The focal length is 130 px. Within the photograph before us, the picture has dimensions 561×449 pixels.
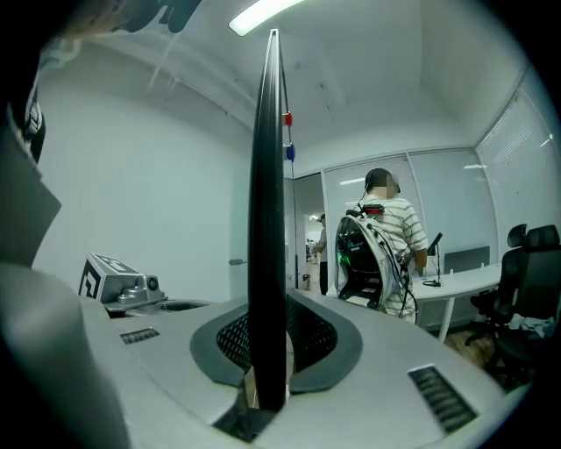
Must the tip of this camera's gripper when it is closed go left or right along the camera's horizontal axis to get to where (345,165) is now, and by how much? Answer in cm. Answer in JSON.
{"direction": "right", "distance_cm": 96.4}

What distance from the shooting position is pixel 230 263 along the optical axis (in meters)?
1.603

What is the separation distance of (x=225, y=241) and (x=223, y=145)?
4.815 feet

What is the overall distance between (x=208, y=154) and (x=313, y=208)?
1.857 metres

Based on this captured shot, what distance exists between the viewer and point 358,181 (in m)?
1.661

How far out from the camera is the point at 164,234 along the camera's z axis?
3.614 ft

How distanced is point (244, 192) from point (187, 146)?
106.4 cm

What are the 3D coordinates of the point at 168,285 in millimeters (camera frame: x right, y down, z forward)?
(-1158, 632, 1058)

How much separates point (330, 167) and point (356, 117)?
104.9 cm

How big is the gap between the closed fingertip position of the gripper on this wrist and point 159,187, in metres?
1.659

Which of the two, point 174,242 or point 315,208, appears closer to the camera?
point 174,242

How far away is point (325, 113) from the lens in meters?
1.930

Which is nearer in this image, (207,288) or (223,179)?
(207,288)

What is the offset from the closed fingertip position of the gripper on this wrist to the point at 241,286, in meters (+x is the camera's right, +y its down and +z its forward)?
(-0.562, 0.847, 1.676)

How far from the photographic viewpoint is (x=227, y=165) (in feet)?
5.994

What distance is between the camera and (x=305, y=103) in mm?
1821

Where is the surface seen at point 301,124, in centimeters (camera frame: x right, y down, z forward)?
(40.6, -190.2, 217.4)

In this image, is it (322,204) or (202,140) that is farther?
(322,204)

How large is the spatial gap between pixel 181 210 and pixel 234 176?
949 mm

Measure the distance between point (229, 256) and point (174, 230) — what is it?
2.500 ft

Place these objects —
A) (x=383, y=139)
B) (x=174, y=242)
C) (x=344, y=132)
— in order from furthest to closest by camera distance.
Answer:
(x=344, y=132), (x=383, y=139), (x=174, y=242)

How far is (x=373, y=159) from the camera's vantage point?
5.019 feet

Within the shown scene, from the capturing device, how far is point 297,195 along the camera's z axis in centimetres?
239.4

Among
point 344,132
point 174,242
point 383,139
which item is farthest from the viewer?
point 344,132

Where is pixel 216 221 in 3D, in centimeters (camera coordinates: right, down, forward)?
(-83.5, -3.8, 161.5)

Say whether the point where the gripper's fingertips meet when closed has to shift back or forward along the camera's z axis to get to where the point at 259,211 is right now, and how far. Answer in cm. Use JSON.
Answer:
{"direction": "back", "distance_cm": 2.9}

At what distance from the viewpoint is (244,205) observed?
201.3 cm
